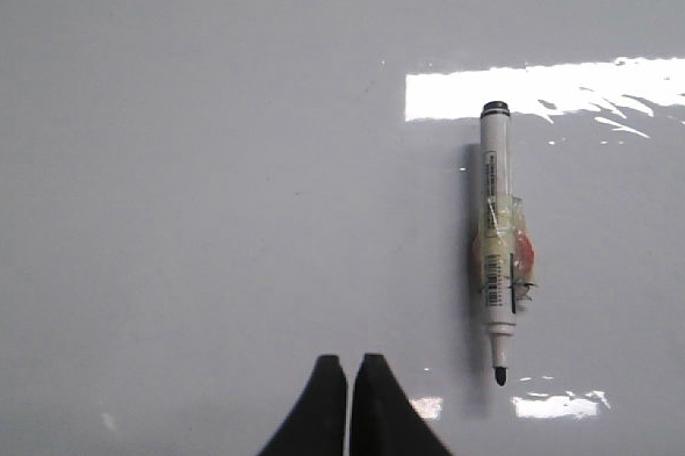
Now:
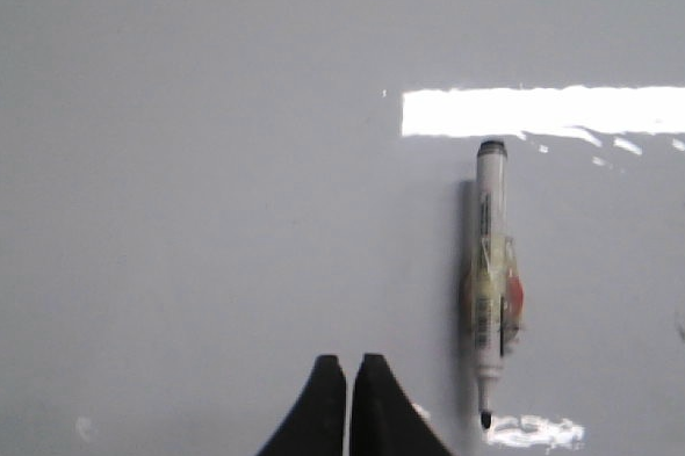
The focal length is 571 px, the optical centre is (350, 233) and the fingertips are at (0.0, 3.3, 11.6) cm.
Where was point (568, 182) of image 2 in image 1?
[575, 144]
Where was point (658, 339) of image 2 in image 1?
[675, 291]
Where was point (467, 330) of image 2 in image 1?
[477, 290]
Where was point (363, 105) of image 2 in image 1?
[363, 82]
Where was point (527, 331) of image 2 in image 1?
[539, 287]
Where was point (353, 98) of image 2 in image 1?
[352, 73]
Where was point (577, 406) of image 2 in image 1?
[595, 357]
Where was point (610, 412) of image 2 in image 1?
[629, 362]
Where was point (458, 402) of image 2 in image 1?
[470, 360]
